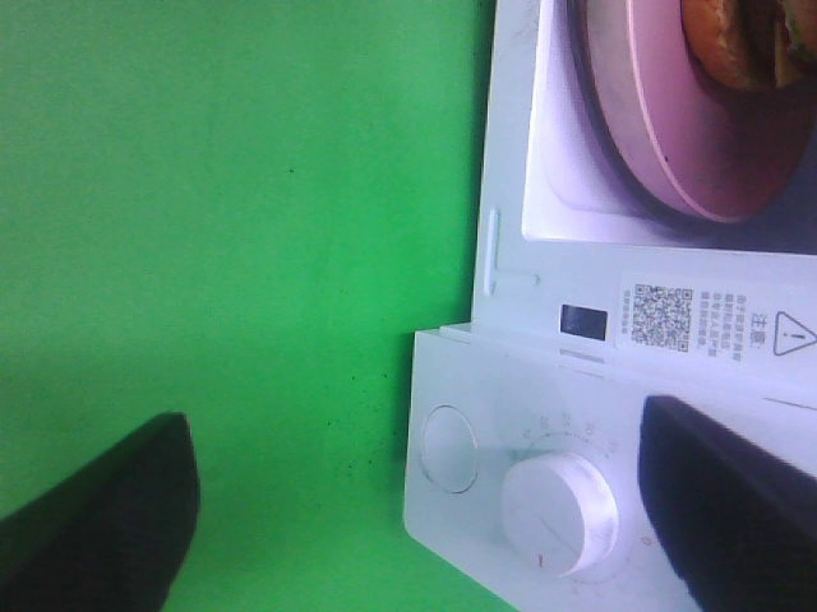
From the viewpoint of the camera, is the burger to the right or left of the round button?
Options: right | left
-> right
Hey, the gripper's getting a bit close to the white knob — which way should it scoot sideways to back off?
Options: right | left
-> left
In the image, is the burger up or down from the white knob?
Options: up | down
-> up
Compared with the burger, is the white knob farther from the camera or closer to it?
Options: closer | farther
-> closer
